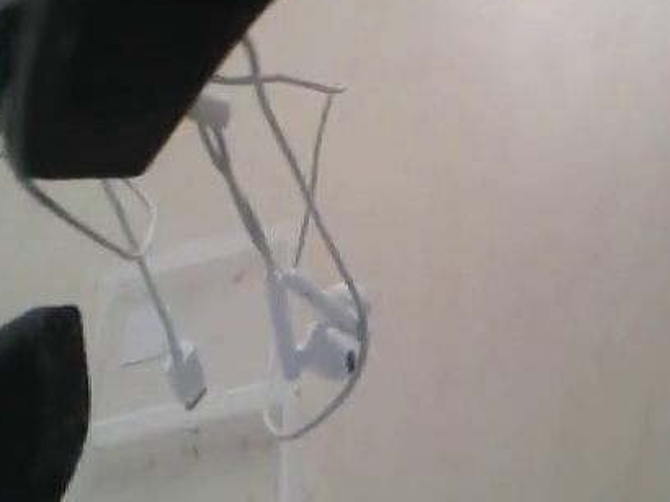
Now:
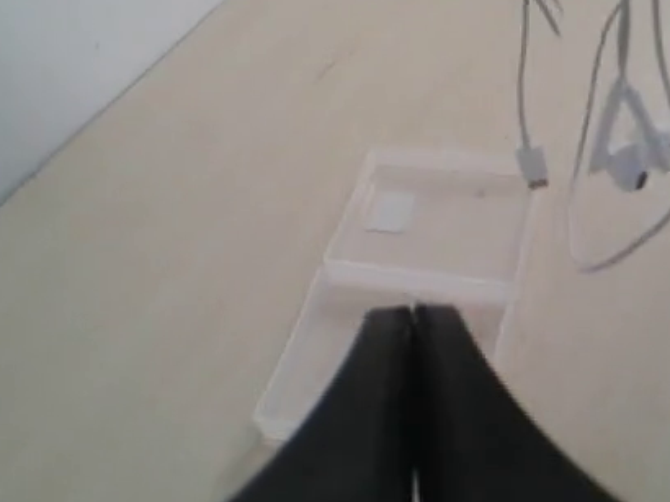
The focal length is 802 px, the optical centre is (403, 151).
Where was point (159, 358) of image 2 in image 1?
out of view
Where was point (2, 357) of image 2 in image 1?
out of view
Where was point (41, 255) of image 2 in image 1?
out of view
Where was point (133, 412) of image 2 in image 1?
out of view
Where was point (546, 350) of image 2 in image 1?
[338, 433]
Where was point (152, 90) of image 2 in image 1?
out of view
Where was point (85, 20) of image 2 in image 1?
out of view
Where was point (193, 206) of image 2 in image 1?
out of view
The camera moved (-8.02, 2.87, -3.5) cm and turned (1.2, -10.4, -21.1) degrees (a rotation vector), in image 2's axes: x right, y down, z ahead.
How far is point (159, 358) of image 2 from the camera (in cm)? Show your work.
In image 1: out of view, so can't triangulate
Estimated depth ≈ 43.8 cm
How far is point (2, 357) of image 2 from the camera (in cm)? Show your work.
In image 1: out of view, so can't triangulate
Estimated depth ≈ 45.7 cm
